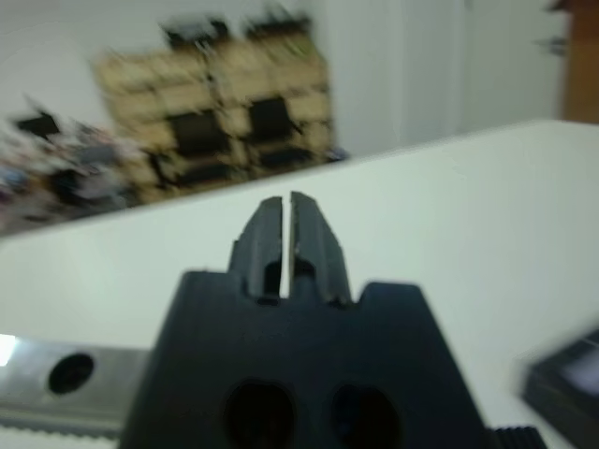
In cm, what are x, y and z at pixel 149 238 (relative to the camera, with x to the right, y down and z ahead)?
(-24.7, 2.1, 49.8)

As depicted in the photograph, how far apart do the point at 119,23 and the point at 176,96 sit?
870 mm

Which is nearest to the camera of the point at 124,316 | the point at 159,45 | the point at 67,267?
the point at 124,316

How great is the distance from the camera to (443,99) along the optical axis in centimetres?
240.6

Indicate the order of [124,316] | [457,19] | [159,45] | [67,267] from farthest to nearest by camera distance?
[159,45] > [457,19] > [67,267] > [124,316]

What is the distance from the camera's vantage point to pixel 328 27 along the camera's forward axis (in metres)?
2.512

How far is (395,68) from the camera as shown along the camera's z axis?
8.078 ft

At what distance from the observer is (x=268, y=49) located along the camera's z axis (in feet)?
9.220

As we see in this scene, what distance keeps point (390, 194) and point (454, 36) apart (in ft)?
8.306

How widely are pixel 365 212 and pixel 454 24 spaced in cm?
263.7

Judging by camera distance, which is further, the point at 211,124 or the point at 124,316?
the point at 211,124

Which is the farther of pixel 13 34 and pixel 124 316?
pixel 13 34

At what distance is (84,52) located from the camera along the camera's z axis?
2.729 metres

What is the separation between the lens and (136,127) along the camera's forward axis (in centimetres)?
290.2

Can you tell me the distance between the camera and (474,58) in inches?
81.83

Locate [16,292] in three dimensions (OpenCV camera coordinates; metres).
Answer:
(-0.400, 0.098, 0.400)

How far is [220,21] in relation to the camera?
8.808 feet

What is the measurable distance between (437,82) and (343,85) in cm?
82.9

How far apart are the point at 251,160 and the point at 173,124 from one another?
78.8 centimetres

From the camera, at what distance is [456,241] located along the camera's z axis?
0.320m

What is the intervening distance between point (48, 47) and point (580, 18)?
12.983 feet

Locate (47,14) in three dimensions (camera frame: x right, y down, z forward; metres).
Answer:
(-2.335, -2.076, 2.565)
